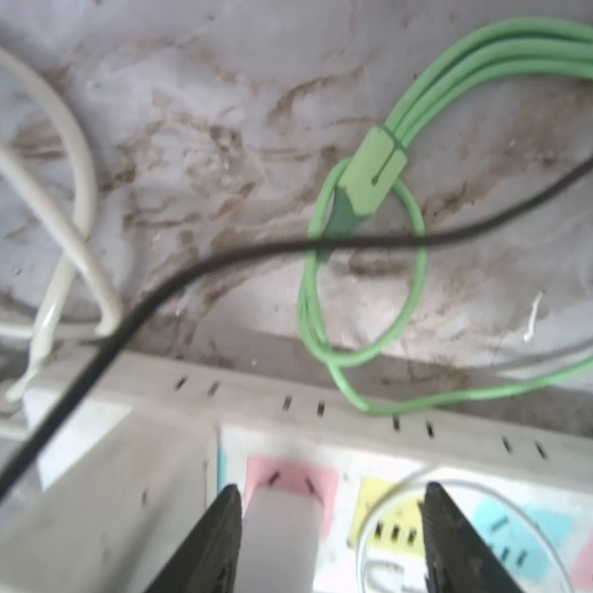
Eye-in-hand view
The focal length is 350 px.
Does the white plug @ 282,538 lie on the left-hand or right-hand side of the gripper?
left
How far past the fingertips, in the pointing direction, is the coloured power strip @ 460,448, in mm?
27
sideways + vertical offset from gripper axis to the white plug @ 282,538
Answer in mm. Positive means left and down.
17, 26
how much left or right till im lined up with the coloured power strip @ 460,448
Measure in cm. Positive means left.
-4.5
